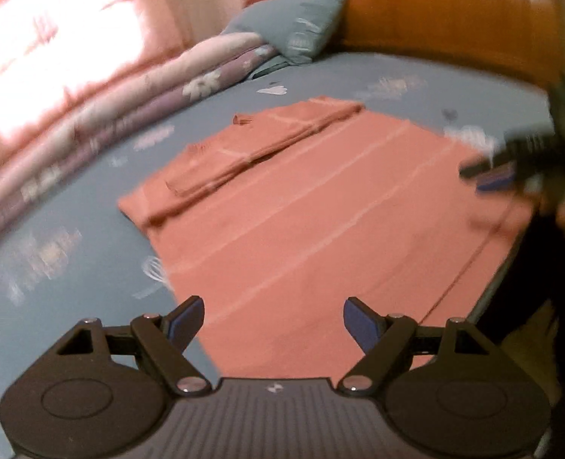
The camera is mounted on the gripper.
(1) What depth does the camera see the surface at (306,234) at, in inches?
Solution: 12.6 in from the camera.
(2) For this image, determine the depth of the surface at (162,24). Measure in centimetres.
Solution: Depth: 174.7 cm.
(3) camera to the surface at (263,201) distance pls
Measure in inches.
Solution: That's 15.2 in.
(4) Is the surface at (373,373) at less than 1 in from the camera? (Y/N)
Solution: N.
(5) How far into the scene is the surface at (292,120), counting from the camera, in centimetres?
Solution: About 53.2 cm.
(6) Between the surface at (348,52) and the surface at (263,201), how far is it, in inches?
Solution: approx 39.9 in
